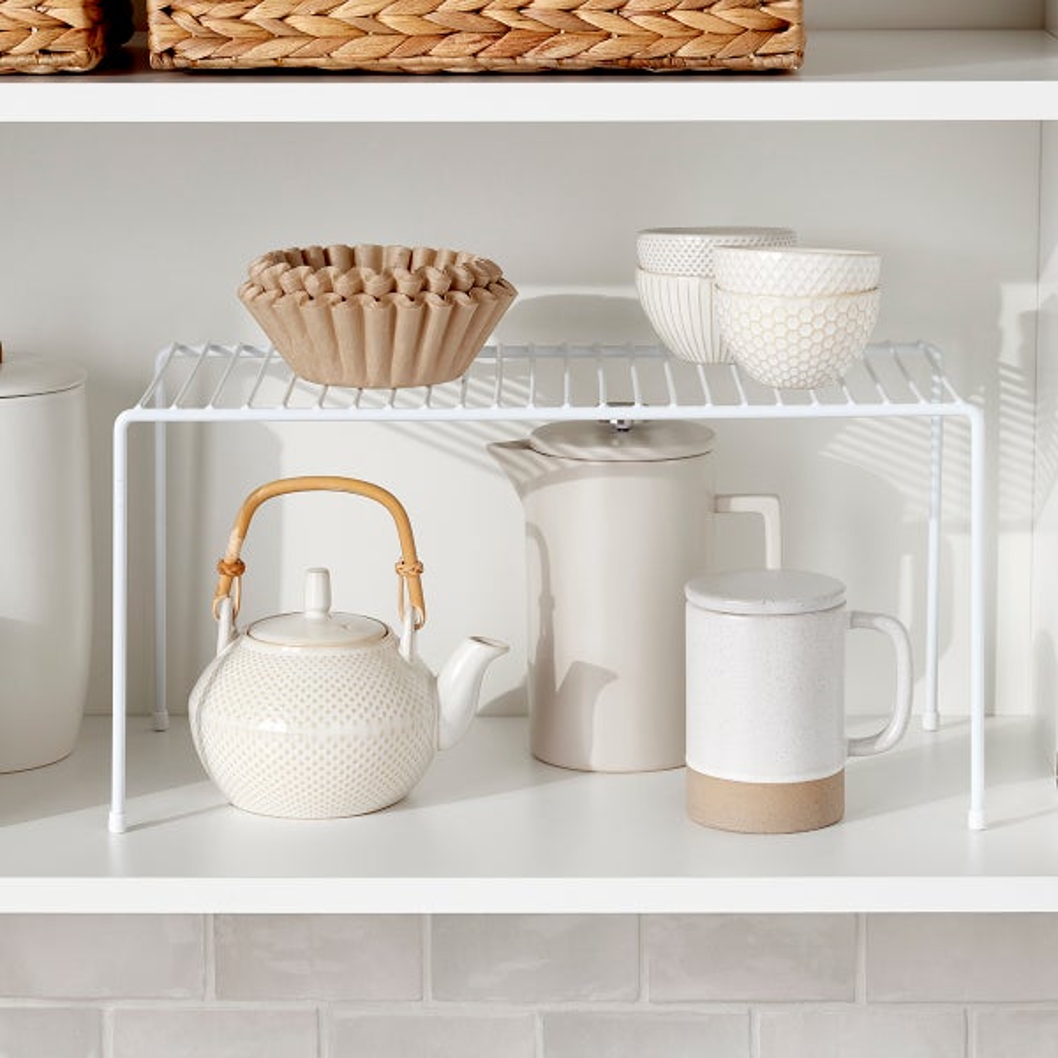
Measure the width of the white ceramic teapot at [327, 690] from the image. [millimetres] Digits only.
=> 181
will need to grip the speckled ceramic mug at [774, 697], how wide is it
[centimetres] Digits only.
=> 11.5
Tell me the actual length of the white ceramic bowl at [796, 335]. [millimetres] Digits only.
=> 75
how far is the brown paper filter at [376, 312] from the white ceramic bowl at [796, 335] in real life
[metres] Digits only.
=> 0.212
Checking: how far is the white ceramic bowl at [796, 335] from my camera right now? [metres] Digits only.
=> 1.491
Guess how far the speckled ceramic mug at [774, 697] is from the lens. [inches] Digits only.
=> 60.8
